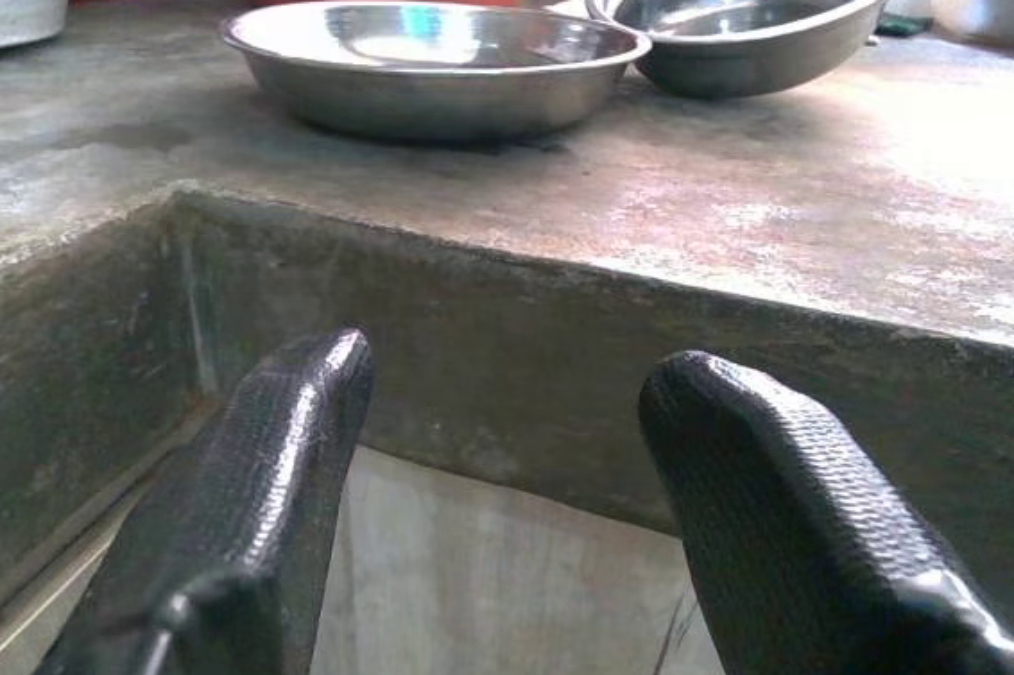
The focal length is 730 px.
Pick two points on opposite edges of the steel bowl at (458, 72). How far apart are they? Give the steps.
True size ~ 12.6 cm
Endpoints: (250, 63), (616, 80)
Size in pixels = sqrt((616 - 250)**2 + (80 - 63)**2) = 366 px
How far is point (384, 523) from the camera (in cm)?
26.1
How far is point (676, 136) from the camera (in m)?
0.277
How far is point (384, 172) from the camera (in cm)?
22.9
